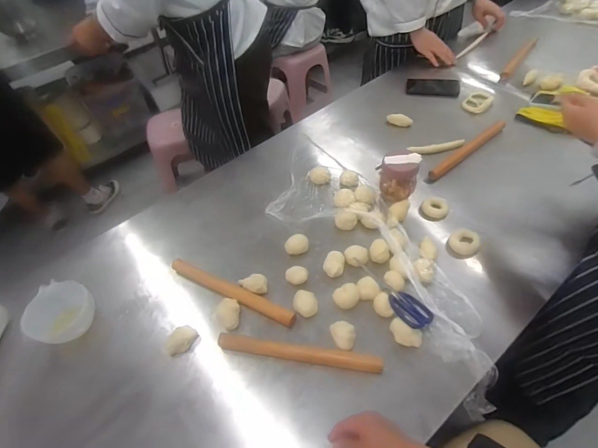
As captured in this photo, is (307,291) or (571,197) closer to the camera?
(307,291)

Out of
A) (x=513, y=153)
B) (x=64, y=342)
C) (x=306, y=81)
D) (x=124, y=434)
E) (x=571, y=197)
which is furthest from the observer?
(x=306, y=81)

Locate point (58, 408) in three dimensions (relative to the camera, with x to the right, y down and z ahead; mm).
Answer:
(-417, 320, 619)

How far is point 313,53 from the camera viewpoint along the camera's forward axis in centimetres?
212.1

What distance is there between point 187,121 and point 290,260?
0.928m

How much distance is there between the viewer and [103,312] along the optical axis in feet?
2.376

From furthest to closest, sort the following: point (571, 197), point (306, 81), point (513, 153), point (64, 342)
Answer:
point (306, 81), point (513, 153), point (571, 197), point (64, 342)

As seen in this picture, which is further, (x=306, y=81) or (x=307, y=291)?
(x=306, y=81)

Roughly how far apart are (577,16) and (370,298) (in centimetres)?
144.5

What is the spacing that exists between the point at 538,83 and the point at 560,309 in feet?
2.380

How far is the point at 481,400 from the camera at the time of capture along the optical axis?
2.032ft

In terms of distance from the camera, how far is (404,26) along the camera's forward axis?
1.194 metres

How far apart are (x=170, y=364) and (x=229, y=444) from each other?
0.179 meters

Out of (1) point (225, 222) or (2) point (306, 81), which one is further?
(2) point (306, 81)

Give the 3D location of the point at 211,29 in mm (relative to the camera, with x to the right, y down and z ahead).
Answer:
(-251, -557, 1020)

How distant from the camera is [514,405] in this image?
35.27 inches

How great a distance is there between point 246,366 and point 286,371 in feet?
0.237

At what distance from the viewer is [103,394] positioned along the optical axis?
2.084ft

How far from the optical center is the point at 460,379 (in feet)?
1.940

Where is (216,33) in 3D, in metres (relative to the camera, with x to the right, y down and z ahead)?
(-0.236, -0.550, 1.028)

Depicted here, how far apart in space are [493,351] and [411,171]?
39.4 cm

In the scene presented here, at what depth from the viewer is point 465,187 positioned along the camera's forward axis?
3.000 feet

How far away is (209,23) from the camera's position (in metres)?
1.012
